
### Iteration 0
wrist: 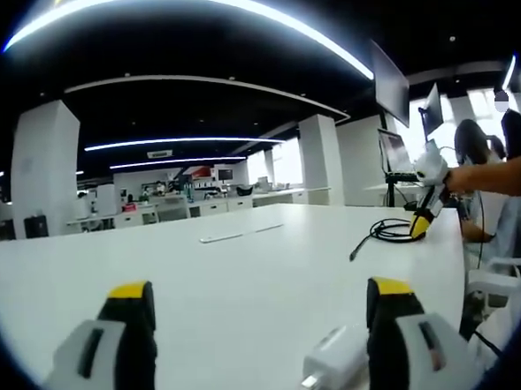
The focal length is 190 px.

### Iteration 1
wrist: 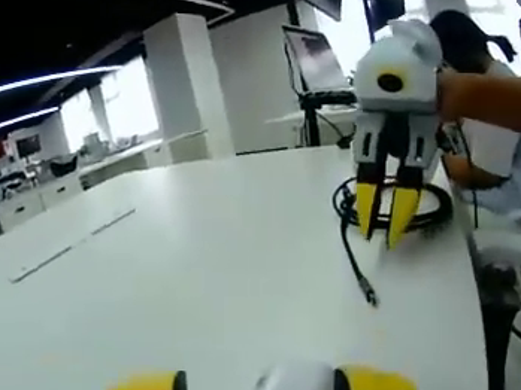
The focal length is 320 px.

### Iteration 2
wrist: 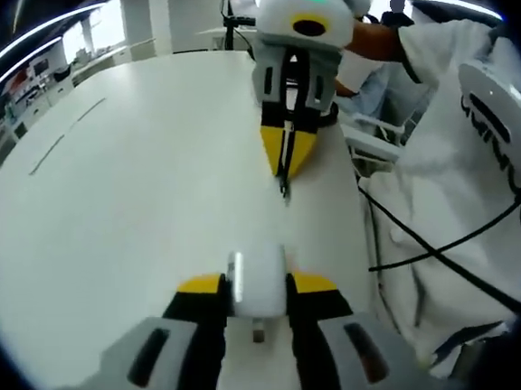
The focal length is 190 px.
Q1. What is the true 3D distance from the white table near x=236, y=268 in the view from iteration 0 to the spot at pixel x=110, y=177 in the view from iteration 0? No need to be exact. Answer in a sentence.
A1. A straight line from the white table near x=236, y=268 in the view from iteration 0 to the spot at pixel x=110, y=177 in the view from iteration 0 would be 7.5 m long.

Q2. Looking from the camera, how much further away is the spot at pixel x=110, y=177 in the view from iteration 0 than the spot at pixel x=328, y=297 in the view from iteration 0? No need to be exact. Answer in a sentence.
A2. The depth of the spot at pixel x=110, y=177 in the view from iteration 0 exceeds that of the spot at pixel x=328, y=297 in the view from iteration 0 by 5.1 m.

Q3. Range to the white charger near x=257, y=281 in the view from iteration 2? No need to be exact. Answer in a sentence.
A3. Measured from the camera, the white charger near x=257, y=281 in the view from iteration 2 is 0.1 m away.

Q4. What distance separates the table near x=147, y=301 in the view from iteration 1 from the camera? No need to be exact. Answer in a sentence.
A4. The z-distance from the camera to the table near x=147, y=301 in the view from iteration 1 is 0.3 m.

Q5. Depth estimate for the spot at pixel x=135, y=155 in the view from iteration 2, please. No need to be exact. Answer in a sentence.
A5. The spot at pixel x=135, y=155 in the view from iteration 2 sits 0.2 m from the camera.

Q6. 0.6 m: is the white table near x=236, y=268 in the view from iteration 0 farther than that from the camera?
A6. no

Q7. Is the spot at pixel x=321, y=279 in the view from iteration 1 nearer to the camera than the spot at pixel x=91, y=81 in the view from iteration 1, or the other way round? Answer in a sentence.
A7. Comparing the spot at pixel x=91, y=81 in the view from iteration 1 and the spot at pixel x=321, y=279 in the view from iteration 1, the smaller distance from the camera belongs to the spot at pixel x=321, y=279 in the view from iteration 1.

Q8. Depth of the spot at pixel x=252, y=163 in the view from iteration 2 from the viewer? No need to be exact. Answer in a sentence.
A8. In camera coordinates, the spot at pixel x=252, y=163 in the view from iteration 2 has a depth of 0.2 m.

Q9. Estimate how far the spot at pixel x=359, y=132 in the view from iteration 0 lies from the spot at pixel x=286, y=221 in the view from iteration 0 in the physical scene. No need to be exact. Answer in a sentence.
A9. The 3D distance between the spot at pixel x=286, y=221 in the view from iteration 0 and the spot at pixel x=359, y=132 in the view from iteration 0 comes to 5.0 m.

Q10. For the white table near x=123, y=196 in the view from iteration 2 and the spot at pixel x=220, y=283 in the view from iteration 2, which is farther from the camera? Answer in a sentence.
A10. Of the white table near x=123, y=196 in the view from iteration 2 and the spot at pixel x=220, y=283 in the view from iteration 2, the one farther from the camera is the white table near x=123, y=196 in the view from iteration 2.

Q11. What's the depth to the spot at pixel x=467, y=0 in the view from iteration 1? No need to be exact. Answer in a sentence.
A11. The distance between the lens and the spot at pixel x=467, y=0 in the view from iteration 1 is 3.4 m.

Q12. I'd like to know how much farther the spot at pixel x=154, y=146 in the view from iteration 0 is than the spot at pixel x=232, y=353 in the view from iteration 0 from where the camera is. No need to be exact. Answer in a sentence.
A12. The spot at pixel x=154, y=146 in the view from iteration 0 sits deeper in the scene than the spot at pixel x=232, y=353 in the view from iteration 0, by 4.9 m.

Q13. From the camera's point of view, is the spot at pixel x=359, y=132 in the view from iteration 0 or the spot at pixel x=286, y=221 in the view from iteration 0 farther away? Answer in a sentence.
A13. Between the spot at pixel x=286, y=221 in the view from iteration 0 and the spot at pixel x=359, y=132 in the view from iteration 0, the more distant from the lens is the spot at pixel x=359, y=132 in the view from iteration 0.

